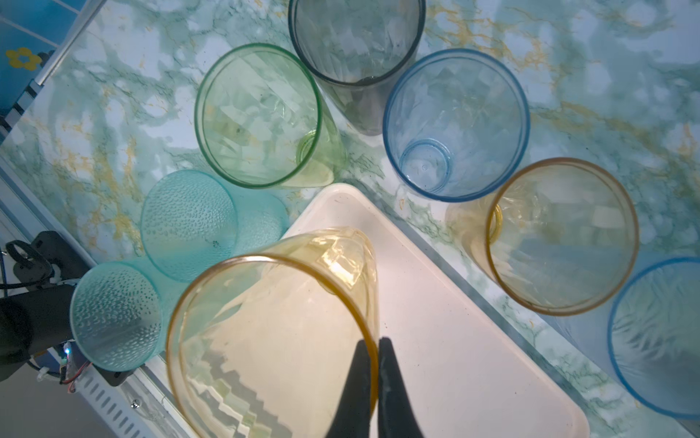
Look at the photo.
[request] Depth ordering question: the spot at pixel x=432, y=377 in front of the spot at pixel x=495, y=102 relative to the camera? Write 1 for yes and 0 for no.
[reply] 0
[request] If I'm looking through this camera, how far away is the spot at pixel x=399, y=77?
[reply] Around 15.6 cm
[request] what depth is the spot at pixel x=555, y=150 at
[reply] Around 27.7 cm
